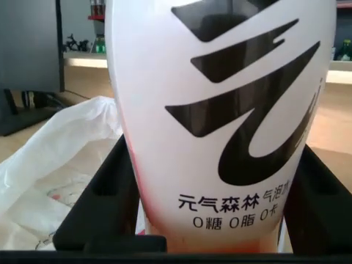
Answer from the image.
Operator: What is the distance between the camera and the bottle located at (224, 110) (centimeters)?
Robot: 5.6
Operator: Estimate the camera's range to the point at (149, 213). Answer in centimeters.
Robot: 8.6
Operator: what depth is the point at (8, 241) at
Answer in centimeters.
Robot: 28.8
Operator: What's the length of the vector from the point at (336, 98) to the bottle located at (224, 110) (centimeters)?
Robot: 47.4
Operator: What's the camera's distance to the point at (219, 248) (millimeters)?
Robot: 80
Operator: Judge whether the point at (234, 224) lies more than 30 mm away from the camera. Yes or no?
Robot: Yes
